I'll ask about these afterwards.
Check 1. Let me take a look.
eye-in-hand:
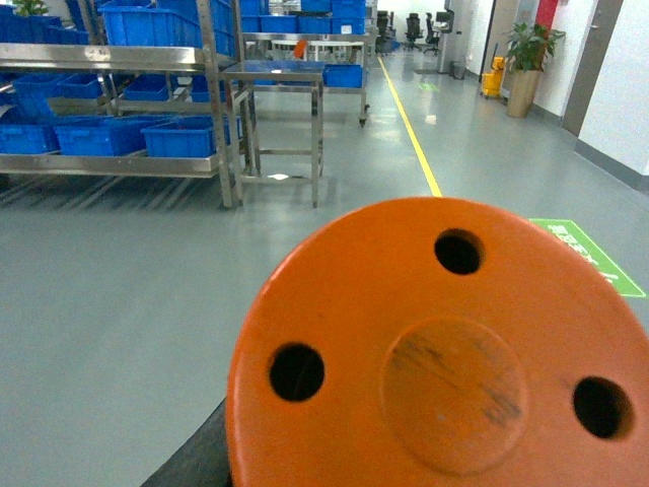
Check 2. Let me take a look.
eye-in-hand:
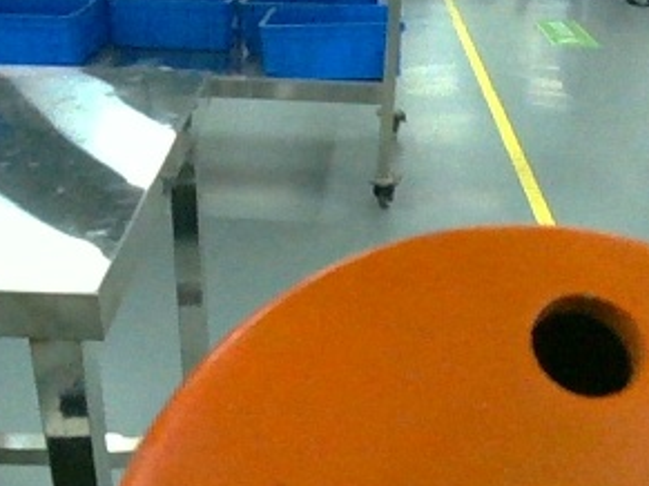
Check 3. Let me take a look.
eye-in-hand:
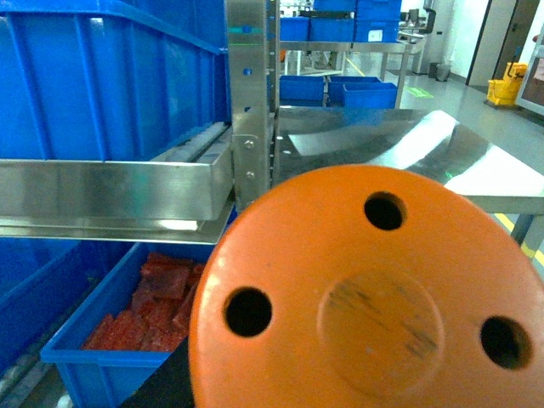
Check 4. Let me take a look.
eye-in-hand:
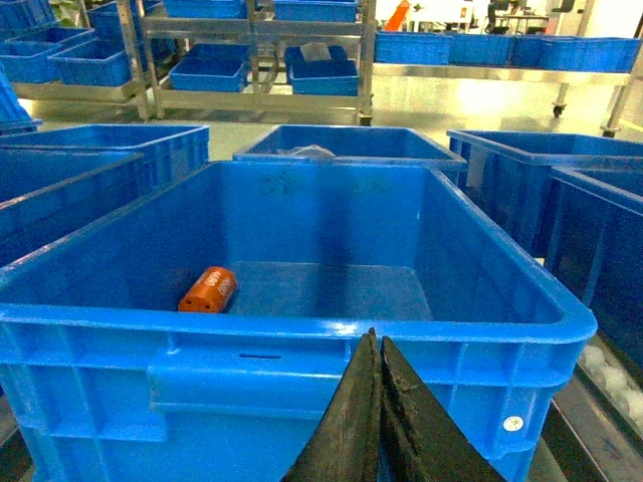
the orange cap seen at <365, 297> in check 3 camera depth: 7cm
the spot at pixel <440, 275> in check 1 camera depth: 8cm
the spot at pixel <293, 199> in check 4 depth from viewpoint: 59cm
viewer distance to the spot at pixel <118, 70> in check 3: 35cm
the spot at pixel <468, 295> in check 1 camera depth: 7cm
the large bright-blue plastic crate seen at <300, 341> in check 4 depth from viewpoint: 19cm
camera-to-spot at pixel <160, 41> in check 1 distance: 193cm
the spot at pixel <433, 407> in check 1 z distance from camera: 7cm
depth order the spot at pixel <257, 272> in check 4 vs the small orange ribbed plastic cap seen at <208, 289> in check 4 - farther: the spot at pixel <257, 272> in check 4
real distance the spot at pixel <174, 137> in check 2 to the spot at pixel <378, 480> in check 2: 89cm
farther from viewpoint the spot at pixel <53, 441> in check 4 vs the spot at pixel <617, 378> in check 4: the spot at pixel <617, 378> in check 4
